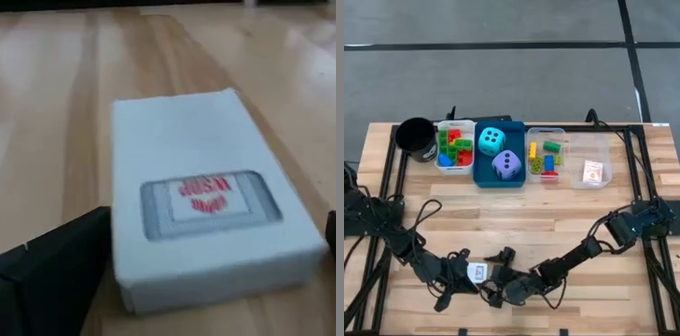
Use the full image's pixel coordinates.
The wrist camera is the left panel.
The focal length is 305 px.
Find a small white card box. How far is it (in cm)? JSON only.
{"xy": [206, 232], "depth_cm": 8.8}
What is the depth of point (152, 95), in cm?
18.1
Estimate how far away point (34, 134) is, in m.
0.151
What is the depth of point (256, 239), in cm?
8.6
